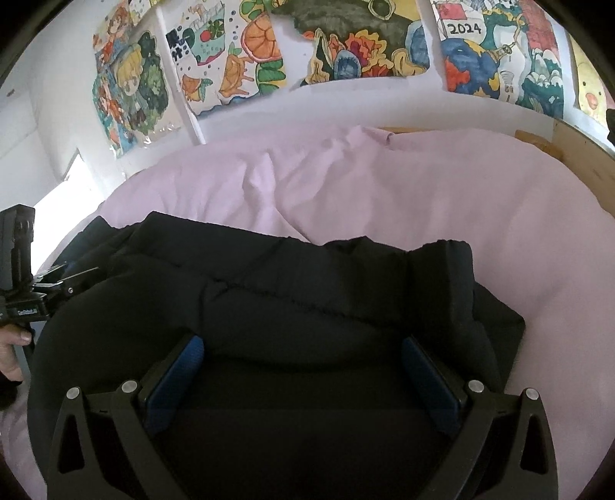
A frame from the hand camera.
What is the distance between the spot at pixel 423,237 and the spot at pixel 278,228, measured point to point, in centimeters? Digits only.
14.5

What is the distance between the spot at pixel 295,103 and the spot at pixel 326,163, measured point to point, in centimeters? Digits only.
20.3

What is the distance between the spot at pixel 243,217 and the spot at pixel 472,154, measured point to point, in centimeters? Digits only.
26.7

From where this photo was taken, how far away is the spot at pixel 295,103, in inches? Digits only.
14.5

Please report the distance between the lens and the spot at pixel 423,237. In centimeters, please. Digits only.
15.6

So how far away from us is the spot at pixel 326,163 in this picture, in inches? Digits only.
11.1

